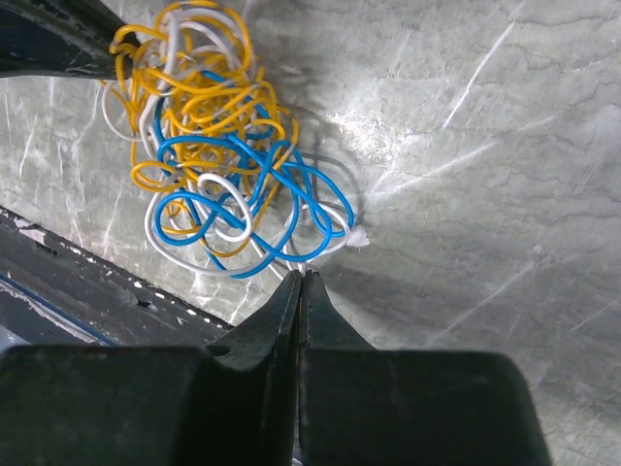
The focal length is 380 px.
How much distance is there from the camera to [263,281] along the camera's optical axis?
0.172 metres

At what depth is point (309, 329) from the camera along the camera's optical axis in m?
0.087

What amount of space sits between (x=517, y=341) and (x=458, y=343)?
0.020m

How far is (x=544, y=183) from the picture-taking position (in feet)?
0.359

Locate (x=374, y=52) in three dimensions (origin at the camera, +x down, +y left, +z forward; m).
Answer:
(-0.054, -0.017, 0.116)

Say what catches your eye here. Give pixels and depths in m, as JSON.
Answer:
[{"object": "table", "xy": [484, 126], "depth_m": 0.111}]

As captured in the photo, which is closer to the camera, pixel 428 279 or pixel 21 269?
pixel 428 279

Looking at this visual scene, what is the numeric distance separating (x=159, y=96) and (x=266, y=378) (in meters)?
0.096

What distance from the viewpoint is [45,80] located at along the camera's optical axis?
186 mm

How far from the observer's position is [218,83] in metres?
0.111

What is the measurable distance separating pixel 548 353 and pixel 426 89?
3.79 inches

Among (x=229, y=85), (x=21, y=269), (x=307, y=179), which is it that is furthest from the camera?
(x=21, y=269)

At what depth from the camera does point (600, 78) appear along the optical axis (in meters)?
0.095

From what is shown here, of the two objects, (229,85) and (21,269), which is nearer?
(229,85)

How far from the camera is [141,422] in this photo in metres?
0.030

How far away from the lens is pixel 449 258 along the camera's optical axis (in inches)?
5.13

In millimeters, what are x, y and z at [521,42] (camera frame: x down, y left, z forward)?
(-50, -54, 99)

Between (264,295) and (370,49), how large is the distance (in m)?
0.111
